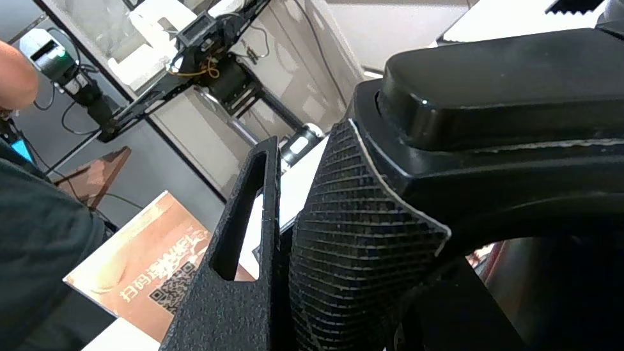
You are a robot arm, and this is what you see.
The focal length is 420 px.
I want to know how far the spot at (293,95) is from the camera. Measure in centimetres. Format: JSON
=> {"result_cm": 169.2}
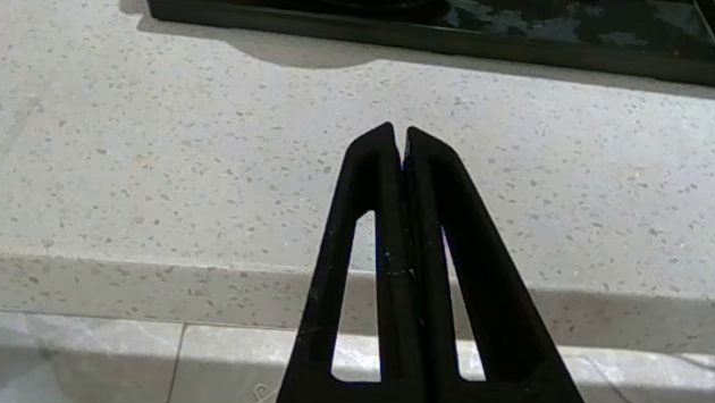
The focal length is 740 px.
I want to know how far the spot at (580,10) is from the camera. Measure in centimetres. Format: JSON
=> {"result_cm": 47.5}
